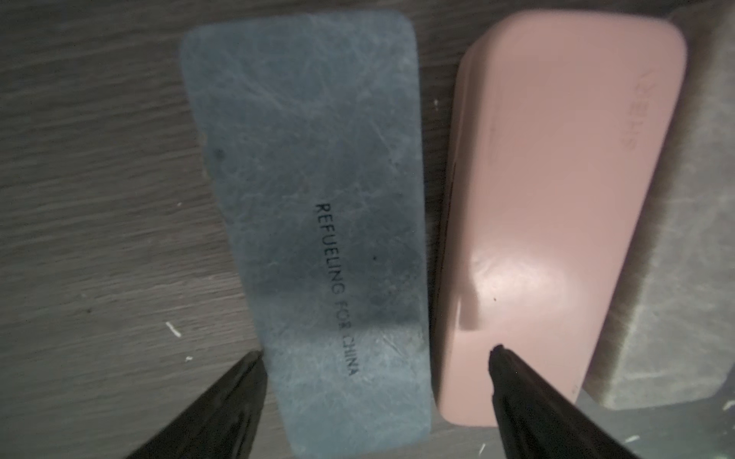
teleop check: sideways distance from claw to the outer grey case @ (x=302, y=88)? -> Left 2.0 cm
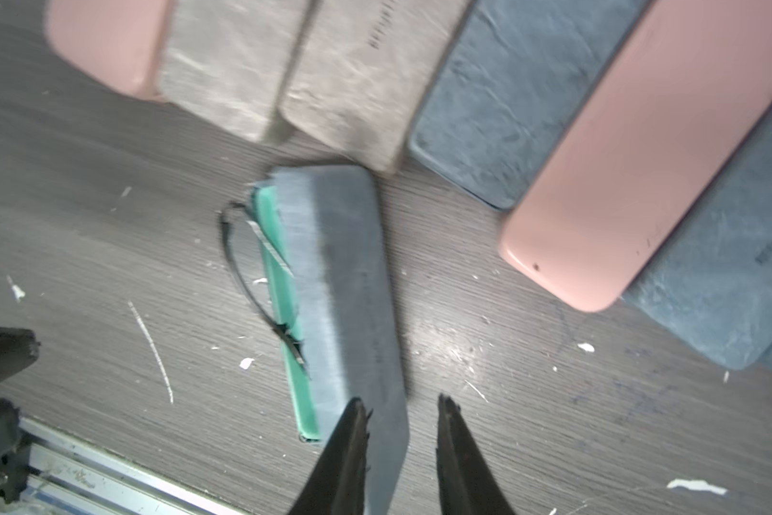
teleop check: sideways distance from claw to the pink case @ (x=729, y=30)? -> Right 13.5 cm
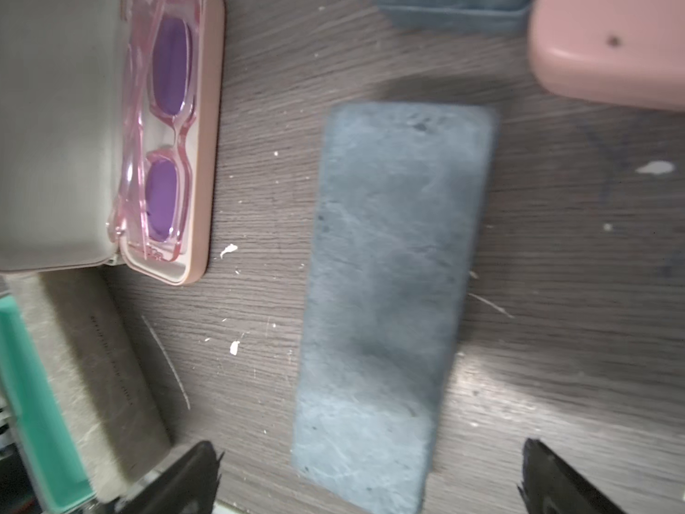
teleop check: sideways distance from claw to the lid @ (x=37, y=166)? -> Left 19.4 cm
